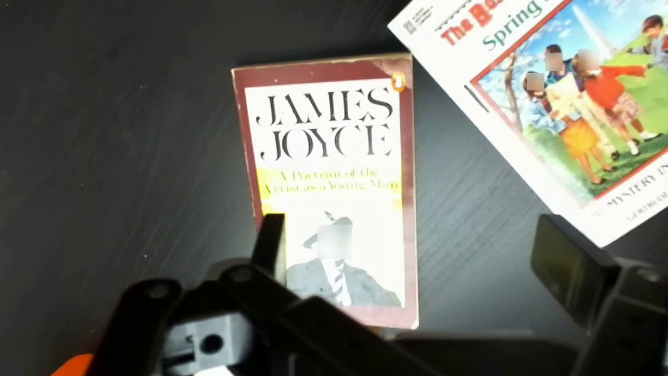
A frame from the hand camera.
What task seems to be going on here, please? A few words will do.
Possibly picking up a book
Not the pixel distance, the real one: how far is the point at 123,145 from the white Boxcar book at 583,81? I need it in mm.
Roughly 285 millimeters.
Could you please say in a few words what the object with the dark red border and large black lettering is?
A James Joyce paperback book
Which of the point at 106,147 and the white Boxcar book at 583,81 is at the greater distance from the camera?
The point at 106,147.
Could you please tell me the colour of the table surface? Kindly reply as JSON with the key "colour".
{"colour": "black"}
